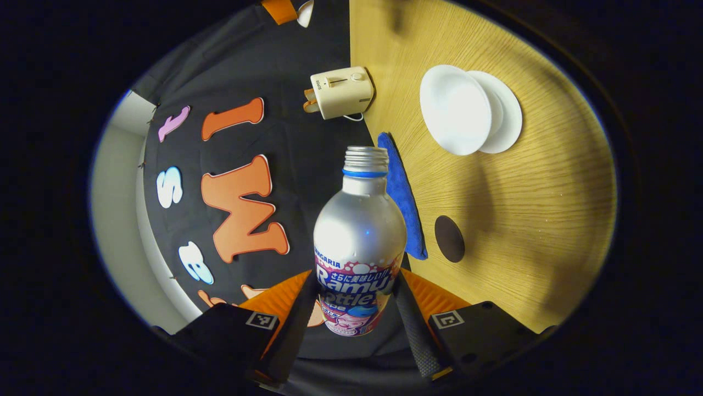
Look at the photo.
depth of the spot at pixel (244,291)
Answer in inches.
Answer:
18.5 in
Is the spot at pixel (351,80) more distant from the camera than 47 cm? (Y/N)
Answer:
N
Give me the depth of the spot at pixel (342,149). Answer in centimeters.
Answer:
54.3 cm
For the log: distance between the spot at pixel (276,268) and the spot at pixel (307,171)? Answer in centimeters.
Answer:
35.2 cm
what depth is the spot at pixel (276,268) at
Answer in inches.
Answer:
18.4 in
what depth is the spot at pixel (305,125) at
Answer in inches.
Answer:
21.6 in
